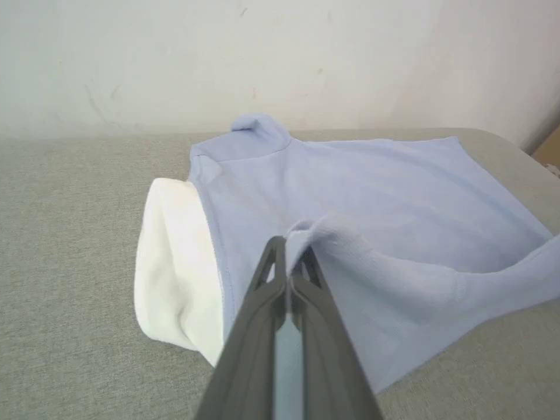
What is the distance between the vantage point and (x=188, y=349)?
8.10 inches

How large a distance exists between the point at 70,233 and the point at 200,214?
11.7 cm

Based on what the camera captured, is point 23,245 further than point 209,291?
Yes

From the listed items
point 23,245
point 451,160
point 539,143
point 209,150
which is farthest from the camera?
point 539,143

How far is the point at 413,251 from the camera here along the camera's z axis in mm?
288

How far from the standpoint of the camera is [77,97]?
0.460m

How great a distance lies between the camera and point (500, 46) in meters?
0.599

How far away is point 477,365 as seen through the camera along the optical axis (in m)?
0.234

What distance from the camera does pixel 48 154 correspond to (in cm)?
34.9

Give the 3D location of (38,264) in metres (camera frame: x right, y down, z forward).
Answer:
(-0.193, 0.044, 0.237)

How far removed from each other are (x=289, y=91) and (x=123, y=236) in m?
0.414

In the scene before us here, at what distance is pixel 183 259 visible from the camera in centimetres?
22.6

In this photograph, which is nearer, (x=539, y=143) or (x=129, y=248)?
(x=129, y=248)

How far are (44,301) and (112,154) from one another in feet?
0.647

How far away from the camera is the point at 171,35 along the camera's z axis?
0.426 metres

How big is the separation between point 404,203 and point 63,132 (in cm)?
55.5

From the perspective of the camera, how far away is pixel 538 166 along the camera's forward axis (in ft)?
1.563

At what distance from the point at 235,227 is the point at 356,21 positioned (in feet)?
1.463

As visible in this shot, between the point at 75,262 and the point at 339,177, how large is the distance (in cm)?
28.0

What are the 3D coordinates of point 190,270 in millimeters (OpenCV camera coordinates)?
(-67, 45, 221)

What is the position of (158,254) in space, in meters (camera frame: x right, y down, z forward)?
(-0.092, 0.034, 0.226)

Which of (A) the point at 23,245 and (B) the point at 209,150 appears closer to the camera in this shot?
(A) the point at 23,245

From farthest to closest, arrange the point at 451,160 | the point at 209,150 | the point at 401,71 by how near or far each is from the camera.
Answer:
1. the point at 401,71
2. the point at 451,160
3. the point at 209,150
